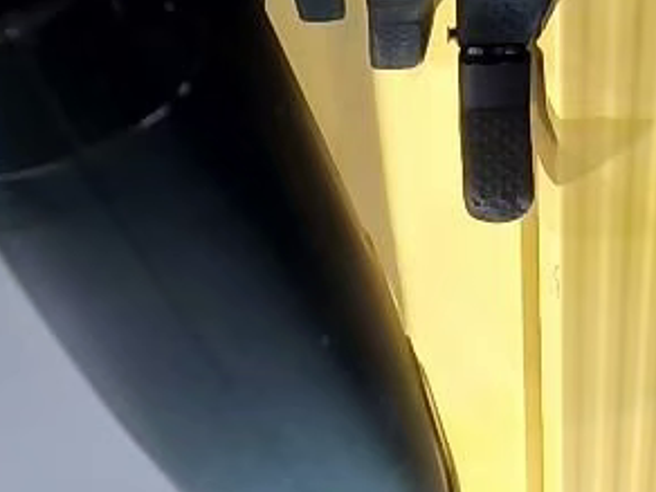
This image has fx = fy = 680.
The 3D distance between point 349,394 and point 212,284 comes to 0.024m.
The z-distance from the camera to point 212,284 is 0.064m.
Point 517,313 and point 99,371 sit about 0.132m from each other.
